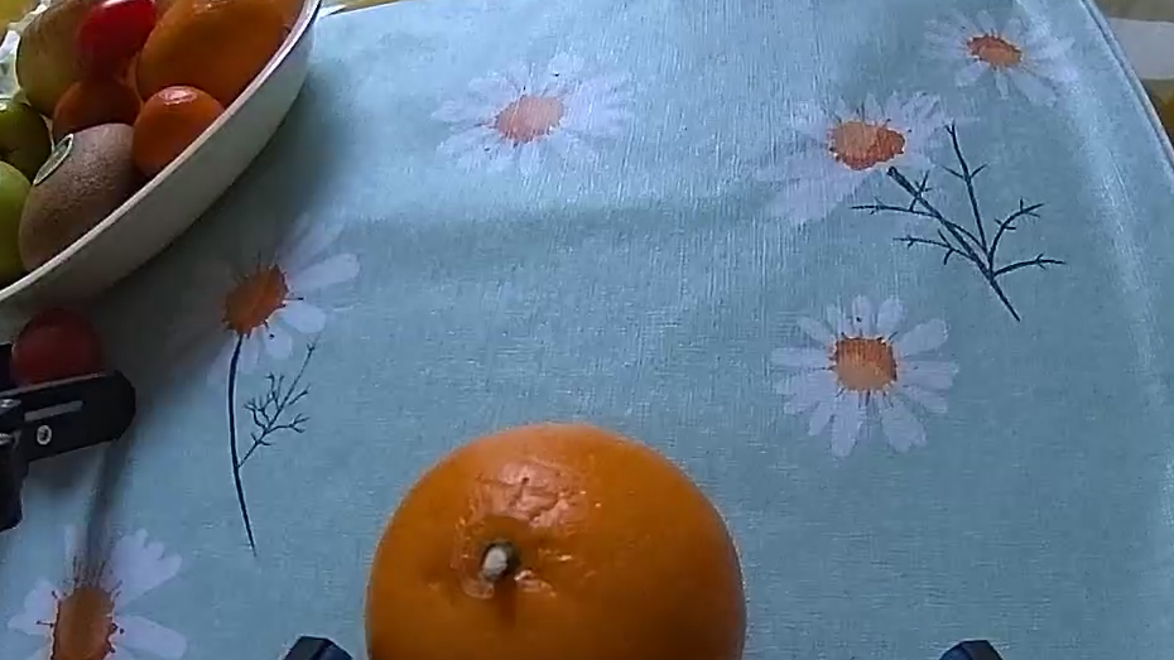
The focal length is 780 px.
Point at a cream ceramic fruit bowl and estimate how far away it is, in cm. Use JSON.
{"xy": [211, 163], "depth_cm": 19.2}
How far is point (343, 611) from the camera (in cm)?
15.2
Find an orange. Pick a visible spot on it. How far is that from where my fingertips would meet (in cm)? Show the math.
Where the fingertips would meet: pixel (644, 655), depth ≈ 12.9 cm
Orange: pixel (556, 618), depth ≈ 9.7 cm
Ahead = object depth − fingertip depth = 9.7 − 12.9 = -3.2 cm
Right of the fingertips ≈ -1.2 cm
Down from the fingertips ≈ -1.4 cm
Straight-line distance = √(ahead² + right² + down²) = √((-3.2)² + (-1.2)² + (-1.4)²) = 3.7 cm
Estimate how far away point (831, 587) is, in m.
0.142
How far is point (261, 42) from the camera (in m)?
0.212
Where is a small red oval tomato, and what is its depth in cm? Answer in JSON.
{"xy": [120, 20], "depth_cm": 19.9}
